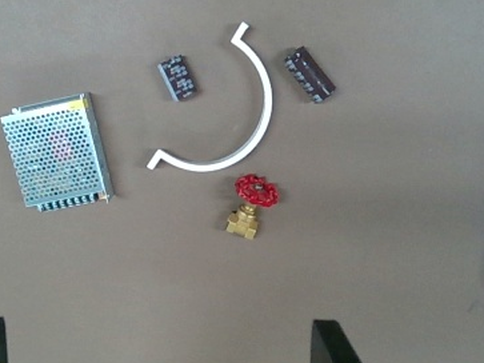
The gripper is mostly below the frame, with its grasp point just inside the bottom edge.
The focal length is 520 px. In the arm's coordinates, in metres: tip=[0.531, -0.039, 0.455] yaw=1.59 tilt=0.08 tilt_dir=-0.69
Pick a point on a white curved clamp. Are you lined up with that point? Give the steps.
White curved clamp: pixel (215, 166)
Going straight down, the gripper lands at: (201, 147)
Gap right in the image ≈ 0.017 m
Gap up in the image ≈ -0.018 m
Image right, in the arm's axes = (cos(yaw), sin(yaw)) = (cos(1.59), sin(1.59)) = (-0.019, 1.000)
Image up, in the arm's axes = (-sin(yaw), cos(yaw)) = (-1.000, -0.019)
Move = gap right · image right + gap up · image up = 0.017 · (-0.019, 1.000) + (-0.018) · (-1.000, -0.019) = (0.018, 0.017) m
Target = tip + move = (0.531, -0.039) + (0.018, 0.017) = (0.549, -0.022) m
Distance to move = √(0.018² + 0.017²) = 0.025 m
Lined up (within 0.02 m)? 0.025 ≥ 0.02, so no
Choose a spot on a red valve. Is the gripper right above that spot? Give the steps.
Red valve: pixel (254, 187)
Going straight down, the gripper lands at: (201, 147)
Gap right in the image ≈ 0.060 m
Gap up in the image ≈ -0.043 m
Image right, in the arm's axes = (cos(yaw), sin(yaw)) = (cos(1.59), sin(1.59)) = (-0.019, 1.000)
Image up, in the arm's axes = (-sin(yaw), cos(yaw)) = (-1.000, -0.019)
Move = gap right · image right + gap up · image up = 0.060 · (-0.019, 1.000) + (-0.043) · (-1.000, -0.019) = (0.042, 0.061) m
Target = tip + move = (0.531, -0.039) + (0.042, 0.061) = (0.573, 0.022) m
Distance to move = √(0.042² + 0.061²) = 0.074 m
Lined up (within 0.02 m)? 0.074 ≥ 0.02, so no
